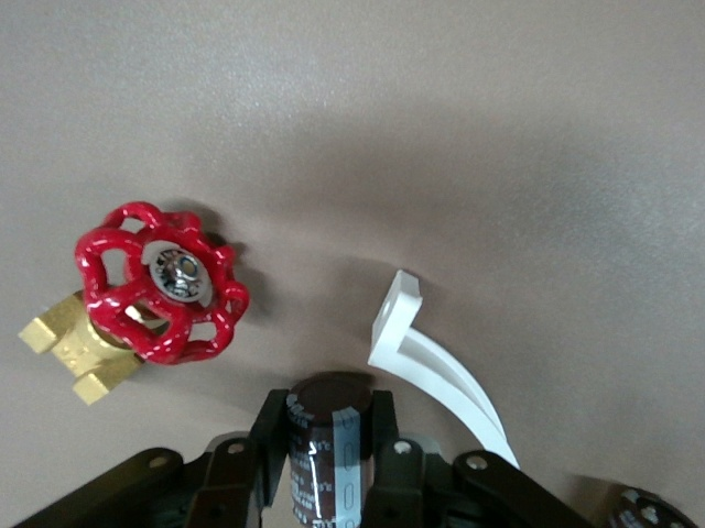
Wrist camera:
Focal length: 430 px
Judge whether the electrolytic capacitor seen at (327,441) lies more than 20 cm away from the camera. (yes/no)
No
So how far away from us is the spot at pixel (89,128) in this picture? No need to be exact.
14 cm
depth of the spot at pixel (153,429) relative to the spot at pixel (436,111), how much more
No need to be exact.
4 cm
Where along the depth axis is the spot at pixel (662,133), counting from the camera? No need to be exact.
13 cm
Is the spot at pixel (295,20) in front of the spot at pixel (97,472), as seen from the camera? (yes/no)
Yes
